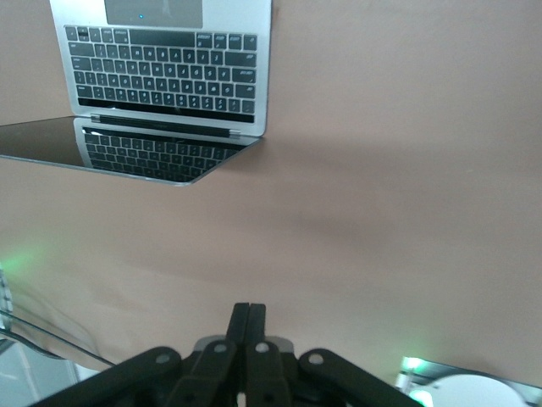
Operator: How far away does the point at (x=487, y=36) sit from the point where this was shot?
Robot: Roughly 0.335 m
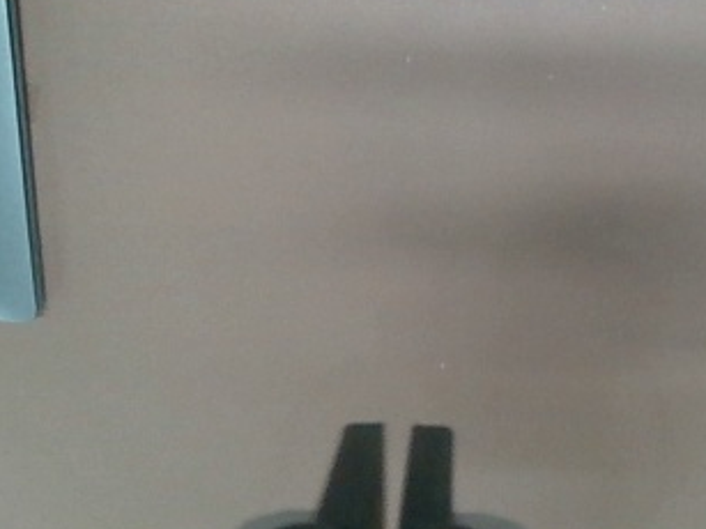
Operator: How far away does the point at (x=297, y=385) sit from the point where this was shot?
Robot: Roughly 0.584 m
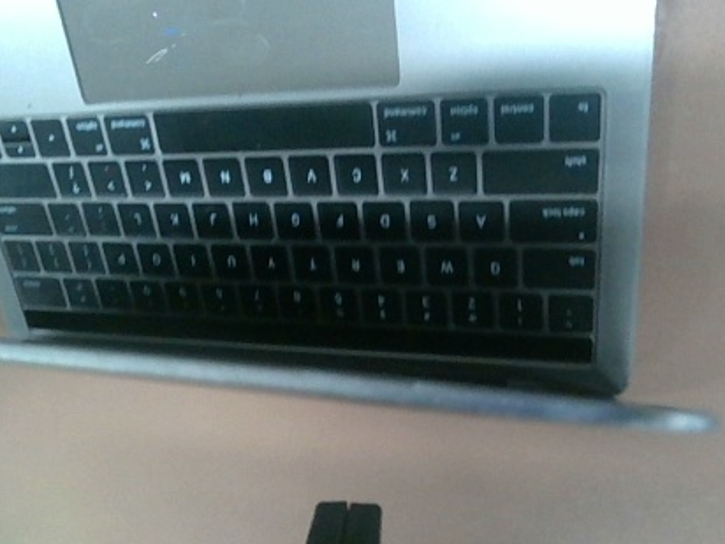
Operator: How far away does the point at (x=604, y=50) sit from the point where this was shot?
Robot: Roughly 0.220 m
